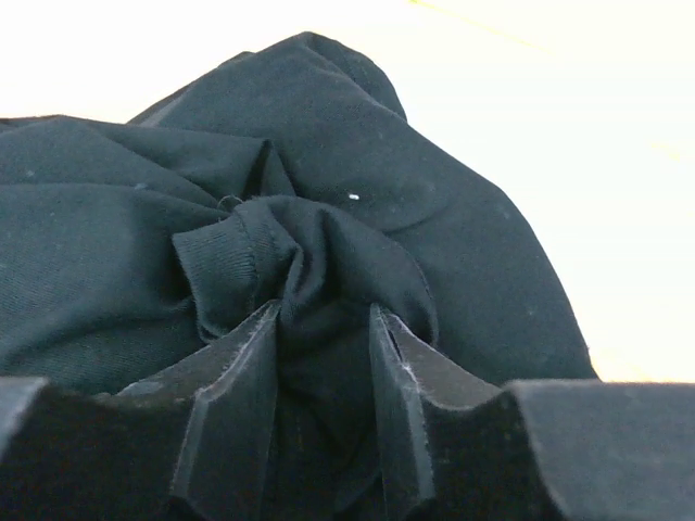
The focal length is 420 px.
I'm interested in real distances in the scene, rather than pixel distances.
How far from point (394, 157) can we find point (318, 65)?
0.050m

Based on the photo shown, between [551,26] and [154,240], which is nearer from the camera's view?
[154,240]

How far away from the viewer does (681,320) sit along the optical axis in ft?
1.077

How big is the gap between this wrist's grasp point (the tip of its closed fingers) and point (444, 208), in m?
0.065

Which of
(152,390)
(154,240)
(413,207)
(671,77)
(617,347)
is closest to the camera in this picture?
(152,390)

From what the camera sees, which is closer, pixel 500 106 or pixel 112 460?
pixel 112 460

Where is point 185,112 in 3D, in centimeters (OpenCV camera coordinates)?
(-6.2, -5.7, 16.4)

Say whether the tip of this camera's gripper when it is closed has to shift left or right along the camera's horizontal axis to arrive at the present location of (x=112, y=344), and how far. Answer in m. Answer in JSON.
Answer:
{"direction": "left", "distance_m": 0.059}

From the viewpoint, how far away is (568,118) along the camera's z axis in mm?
341

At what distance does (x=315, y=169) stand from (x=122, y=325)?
8.7 centimetres

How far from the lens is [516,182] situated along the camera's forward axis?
32.9cm

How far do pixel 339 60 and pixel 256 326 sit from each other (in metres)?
0.133

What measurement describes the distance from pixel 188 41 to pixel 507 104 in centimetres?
25.4

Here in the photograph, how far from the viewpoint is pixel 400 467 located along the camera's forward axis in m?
0.086

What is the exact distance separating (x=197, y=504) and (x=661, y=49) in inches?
18.41

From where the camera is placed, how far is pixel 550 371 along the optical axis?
0.534 ft

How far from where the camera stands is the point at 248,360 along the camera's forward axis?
3.81 inches

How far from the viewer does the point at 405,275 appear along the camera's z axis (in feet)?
0.456

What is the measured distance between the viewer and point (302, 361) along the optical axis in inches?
5.24

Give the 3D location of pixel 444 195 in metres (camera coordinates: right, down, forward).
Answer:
(0.041, -0.025, 0.171)

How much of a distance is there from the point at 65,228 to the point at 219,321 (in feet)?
0.172

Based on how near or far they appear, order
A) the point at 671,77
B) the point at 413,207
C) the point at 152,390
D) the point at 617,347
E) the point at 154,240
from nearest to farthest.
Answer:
the point at 152,390 → the point at 154,240 → the point at 413,207 → the point at 617,347 → the point at 671,77

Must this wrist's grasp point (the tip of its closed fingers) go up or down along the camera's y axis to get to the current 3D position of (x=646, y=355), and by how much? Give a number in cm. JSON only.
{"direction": "down", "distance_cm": 5.6}

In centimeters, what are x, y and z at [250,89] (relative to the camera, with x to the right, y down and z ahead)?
(-3.7, -6.7, 16.6)

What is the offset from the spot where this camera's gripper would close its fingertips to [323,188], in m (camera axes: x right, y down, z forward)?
(-0.002, -0.047, 0.016)

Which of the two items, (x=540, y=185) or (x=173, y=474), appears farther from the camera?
(x=540, y=185)

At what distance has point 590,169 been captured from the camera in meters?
0.338
